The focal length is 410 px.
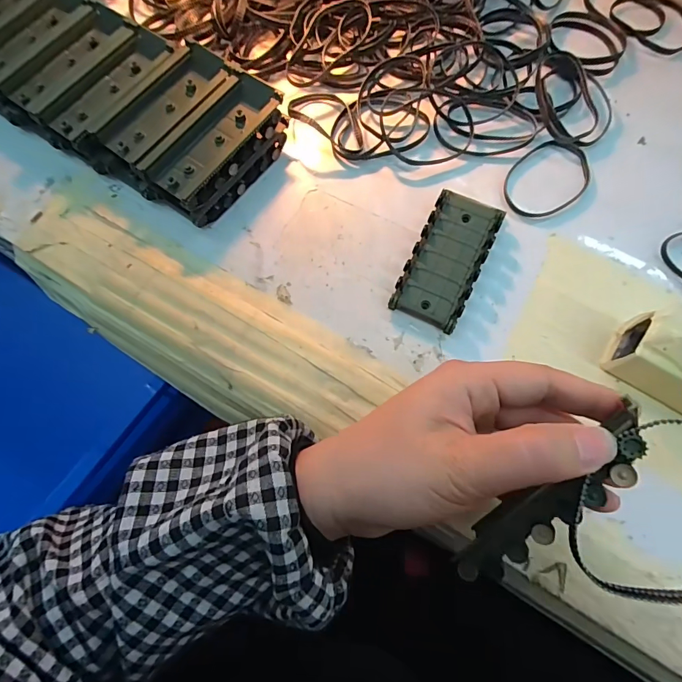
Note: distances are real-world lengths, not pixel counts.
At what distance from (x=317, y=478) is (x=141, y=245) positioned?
0.201m

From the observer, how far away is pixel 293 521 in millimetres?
157

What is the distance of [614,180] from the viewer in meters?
0.282

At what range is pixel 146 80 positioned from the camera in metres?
0.287

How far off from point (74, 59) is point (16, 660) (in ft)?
1.198

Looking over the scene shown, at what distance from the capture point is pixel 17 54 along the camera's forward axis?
298 millimetres

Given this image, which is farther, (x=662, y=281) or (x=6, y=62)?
(x=6, y=62)

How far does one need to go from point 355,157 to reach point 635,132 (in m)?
0.203

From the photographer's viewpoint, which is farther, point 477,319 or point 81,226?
point 81,226

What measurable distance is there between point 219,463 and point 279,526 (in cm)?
5.1

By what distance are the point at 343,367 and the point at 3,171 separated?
284 millimetres

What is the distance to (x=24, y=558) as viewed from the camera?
0.616 ft

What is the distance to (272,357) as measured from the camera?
242 millimetres

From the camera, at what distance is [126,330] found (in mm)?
259

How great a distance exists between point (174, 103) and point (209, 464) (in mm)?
246

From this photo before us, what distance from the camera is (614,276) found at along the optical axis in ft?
0.859

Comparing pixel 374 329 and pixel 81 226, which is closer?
pixel 374 329

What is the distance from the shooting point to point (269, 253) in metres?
0.272

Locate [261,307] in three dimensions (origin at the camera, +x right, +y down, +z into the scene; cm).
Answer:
(-5.0, -2.1, 25.7)

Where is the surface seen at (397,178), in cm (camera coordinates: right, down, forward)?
(4.0, -11.4, 28.7)

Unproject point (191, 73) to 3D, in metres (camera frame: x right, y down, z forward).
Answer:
(-0.105, -0.189, 0.288)
